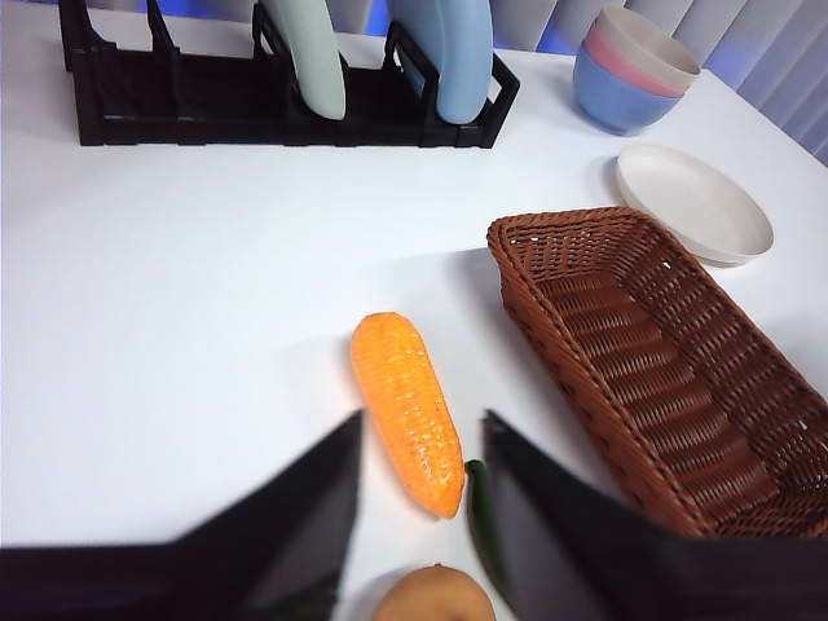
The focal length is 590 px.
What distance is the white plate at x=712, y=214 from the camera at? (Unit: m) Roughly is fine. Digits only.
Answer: 0.71
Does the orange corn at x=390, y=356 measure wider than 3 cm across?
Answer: yes
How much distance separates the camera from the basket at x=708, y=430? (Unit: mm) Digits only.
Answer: 440
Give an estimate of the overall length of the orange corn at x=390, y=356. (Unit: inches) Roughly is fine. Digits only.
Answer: 5
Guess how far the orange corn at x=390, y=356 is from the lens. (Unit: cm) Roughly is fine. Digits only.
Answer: 36
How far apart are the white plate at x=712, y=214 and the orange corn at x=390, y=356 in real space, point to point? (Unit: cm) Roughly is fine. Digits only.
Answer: 53
